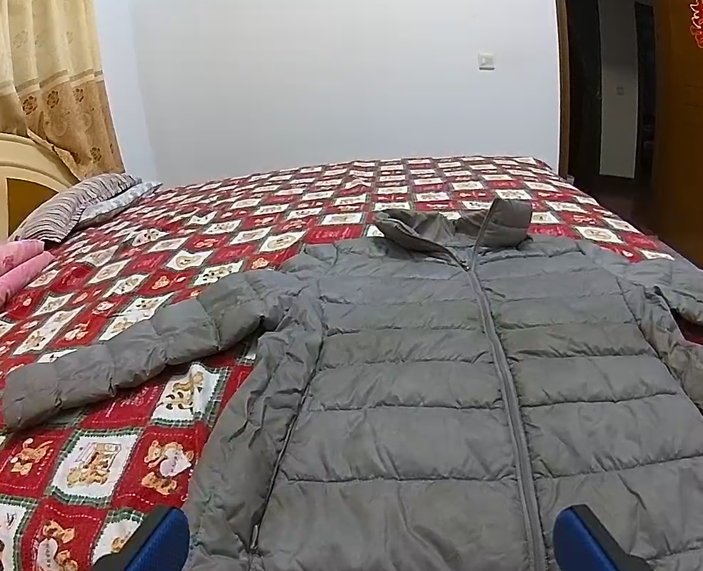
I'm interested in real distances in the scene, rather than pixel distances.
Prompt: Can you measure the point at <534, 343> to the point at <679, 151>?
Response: Around 2481 millimeters.

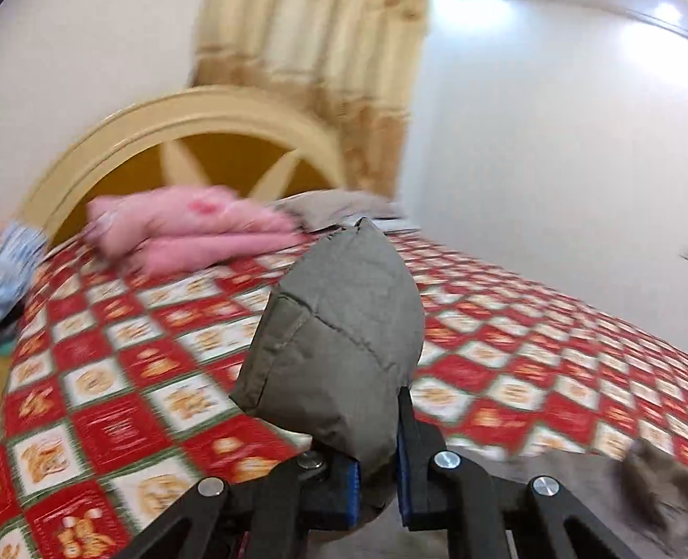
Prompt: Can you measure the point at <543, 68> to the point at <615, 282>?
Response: Around 1411 millimeters.

